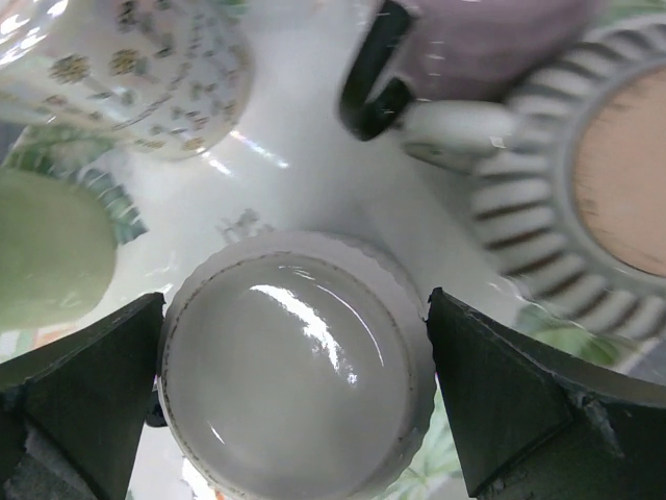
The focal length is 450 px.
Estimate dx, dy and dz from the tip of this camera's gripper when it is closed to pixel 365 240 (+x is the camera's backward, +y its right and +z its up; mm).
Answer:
(-72, 28, 22)

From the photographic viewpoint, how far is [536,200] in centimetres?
14.4

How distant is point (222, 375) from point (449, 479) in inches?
5.76

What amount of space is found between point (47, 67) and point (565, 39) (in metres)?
0.168

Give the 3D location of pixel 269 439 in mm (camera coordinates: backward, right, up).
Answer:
(-118, -17, -50)

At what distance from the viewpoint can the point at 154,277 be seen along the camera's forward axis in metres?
0.245

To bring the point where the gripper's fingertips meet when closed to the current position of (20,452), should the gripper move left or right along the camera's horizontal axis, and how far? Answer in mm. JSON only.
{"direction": "left", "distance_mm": 38}

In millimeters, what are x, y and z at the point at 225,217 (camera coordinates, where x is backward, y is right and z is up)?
(-236, -58, 17)

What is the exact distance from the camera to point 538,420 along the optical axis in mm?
82

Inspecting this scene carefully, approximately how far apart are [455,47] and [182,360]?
133mm

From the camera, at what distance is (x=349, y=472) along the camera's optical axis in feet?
0.377

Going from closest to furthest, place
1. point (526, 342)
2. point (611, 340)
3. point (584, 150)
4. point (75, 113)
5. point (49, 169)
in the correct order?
point (526, 342) < point (584, 150) < point (75, 113) < point (611, 340) < point (49, 169)

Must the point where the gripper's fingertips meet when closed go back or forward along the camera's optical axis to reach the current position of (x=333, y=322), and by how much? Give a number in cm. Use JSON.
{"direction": "back", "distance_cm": 3.6}

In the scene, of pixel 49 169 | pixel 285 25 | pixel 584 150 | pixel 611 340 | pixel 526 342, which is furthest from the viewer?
pixel 49 169

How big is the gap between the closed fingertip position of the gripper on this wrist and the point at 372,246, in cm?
8.0

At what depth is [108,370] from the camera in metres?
0.099

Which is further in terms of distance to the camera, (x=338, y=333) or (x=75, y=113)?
(x=75, y=113)

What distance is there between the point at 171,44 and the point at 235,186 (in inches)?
3.21

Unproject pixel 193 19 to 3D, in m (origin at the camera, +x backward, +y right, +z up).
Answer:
(-0.179, -0.057, 0.094)

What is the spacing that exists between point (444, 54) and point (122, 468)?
0.531ft

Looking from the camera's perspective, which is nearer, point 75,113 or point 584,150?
point 584,150

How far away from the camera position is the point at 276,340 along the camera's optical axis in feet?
0.381

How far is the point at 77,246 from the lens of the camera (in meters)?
0.224

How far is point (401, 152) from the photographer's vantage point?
0.218m

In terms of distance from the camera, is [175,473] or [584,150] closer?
[584,150]

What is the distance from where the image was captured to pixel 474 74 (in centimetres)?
16.7

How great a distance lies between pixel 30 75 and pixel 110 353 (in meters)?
0.100
